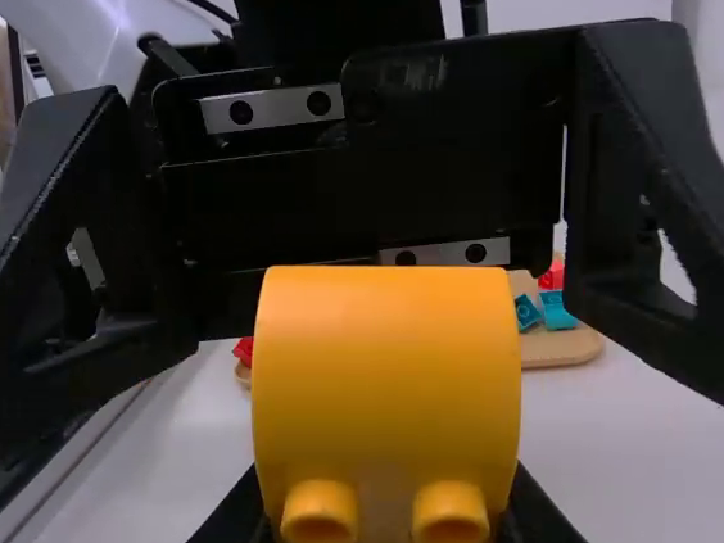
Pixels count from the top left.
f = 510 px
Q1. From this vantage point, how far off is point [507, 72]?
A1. Approximately 111 millimeters

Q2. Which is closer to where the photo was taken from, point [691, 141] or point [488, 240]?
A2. Point [691, 141]

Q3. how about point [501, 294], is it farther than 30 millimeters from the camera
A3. Yes

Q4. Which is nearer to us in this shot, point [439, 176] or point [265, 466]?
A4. Point [265, 466]

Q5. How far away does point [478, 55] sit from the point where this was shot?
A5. Approximately 110 millimeters

